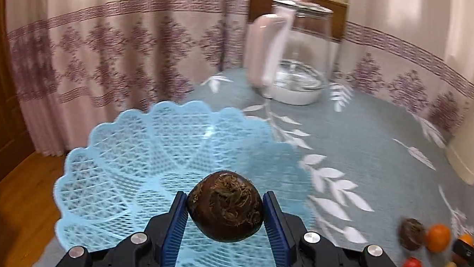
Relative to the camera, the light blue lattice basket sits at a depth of 199 mm.
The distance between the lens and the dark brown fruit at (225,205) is 107 mm.
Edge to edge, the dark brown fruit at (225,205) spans 38 mm.
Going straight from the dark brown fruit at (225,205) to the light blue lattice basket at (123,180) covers 137 mm.
